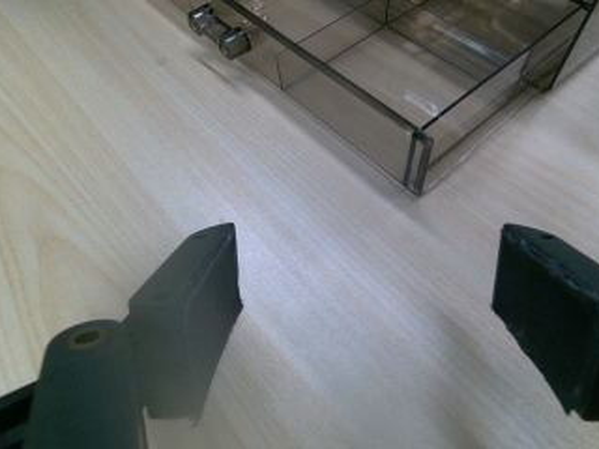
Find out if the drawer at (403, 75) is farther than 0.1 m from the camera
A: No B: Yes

B: Yes

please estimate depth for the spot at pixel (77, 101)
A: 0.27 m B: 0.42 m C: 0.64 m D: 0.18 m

D: 0.18 m

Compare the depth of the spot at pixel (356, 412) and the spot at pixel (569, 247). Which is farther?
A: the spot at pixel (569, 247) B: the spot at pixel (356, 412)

B: the spot at pixel (356, 412)

